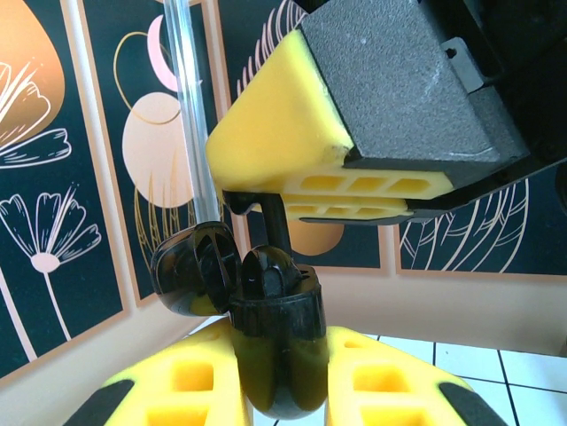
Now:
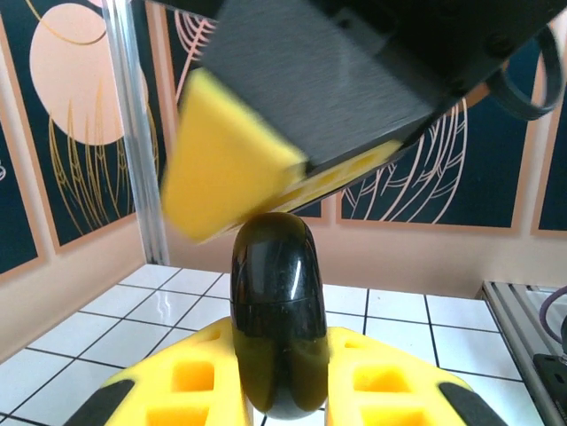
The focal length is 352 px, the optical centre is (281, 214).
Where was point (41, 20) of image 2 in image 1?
[131, 110]
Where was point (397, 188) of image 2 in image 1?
[457, 237]
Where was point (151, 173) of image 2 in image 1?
hidden
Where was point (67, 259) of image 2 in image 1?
[145, 312]
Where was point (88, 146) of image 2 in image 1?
[164, 209]
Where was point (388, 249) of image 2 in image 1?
[453, 300]
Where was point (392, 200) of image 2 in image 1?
[453, 249]
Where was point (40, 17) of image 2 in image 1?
[131, 107]
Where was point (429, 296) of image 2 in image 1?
[503, 352]
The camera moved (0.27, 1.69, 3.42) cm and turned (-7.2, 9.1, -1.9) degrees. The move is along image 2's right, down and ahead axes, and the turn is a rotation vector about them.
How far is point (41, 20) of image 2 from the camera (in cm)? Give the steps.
Match in image 1: (131, 110)
Lens distortion: small
Corrected for the turn = (131, 110) rotated by (7.2, -9.1, 1.9) degrees = (54, 41)
Parallax in y = 41 − 20 = 21 px
Pixels from centre = 41 − 214 = -173 px
Depth = (focal length × move down − pixels from centre × move ahead) ÷ parallax = (352 × 1.69 − (-173) × 3.42) ÷ 21 = (594.88 − (-591.66)) ÷ 21 = 1186.54 ÷ 21 = 56.5 cm
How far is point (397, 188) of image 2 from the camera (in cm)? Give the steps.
Match in image 1: (457, 237)
Lens distortion: small
Corrected for the turn = (457, 237) rotated by (7.2, -9.1, 1.9) degrees = (391, 197)
Parallax in y = 197 − 188 = 9 px, too small to triangulate
Depth by eye ≈ 66.9 cm
